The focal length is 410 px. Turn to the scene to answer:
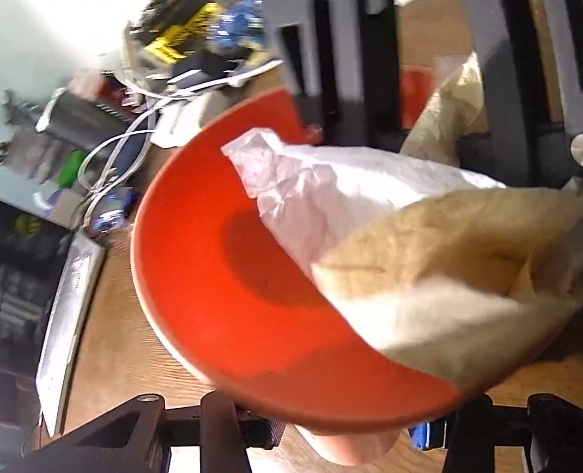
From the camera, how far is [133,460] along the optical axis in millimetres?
64

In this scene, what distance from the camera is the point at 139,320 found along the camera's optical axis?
389 millimetres

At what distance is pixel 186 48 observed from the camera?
535mm

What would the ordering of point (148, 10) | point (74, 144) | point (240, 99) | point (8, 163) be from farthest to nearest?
point (8, 163), point (74, 144), point (148, 10), point (240, 99)

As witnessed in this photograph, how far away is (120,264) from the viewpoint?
485mm

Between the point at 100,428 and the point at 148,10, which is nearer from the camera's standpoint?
the point at 100,428

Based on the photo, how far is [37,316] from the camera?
2.186ft

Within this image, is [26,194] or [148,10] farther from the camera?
[26,194]

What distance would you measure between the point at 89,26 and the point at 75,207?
37.1cm

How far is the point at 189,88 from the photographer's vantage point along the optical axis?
1.384 ft

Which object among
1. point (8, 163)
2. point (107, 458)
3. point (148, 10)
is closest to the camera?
point (107, 458)

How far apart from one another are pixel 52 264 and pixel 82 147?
24.0 centimetres

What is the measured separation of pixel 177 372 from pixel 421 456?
0.217 metres

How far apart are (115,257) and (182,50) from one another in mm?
308

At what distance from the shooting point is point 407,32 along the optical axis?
26.4 centimetres

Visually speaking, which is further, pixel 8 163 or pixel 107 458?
pixel 8 163

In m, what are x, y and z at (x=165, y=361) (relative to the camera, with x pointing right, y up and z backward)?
(-0.111, -0.104, -0.326)

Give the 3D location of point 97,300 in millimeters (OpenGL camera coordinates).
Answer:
(-273, -82, -513)

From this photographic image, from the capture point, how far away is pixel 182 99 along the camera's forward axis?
0.454 m

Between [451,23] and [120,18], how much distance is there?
595 millimetres

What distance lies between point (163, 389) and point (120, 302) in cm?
16.6

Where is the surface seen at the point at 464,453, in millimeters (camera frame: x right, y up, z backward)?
(32, -41, -63)

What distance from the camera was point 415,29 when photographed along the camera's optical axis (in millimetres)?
260
